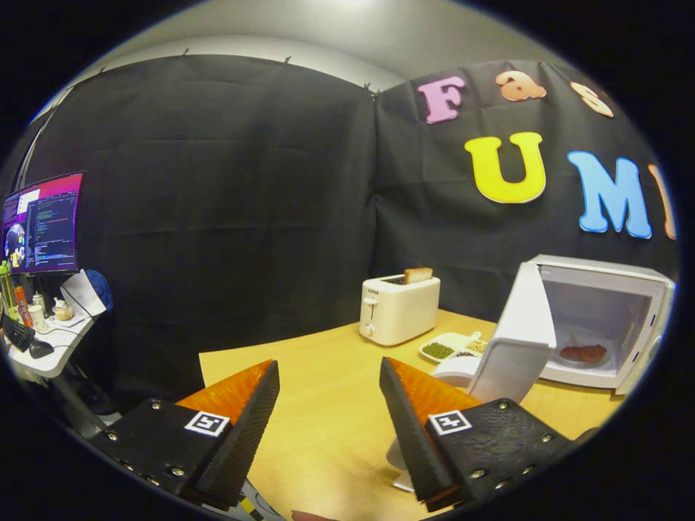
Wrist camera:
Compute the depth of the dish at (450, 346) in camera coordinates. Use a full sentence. The dish at (450, 346) has a depth from the camera of 45.2 cm.
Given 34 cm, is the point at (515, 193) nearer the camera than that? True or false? false
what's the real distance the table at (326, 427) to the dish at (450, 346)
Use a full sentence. The vector from the table at (326, 427) to the dish at (450, 346) has a length of 33.1 cm.
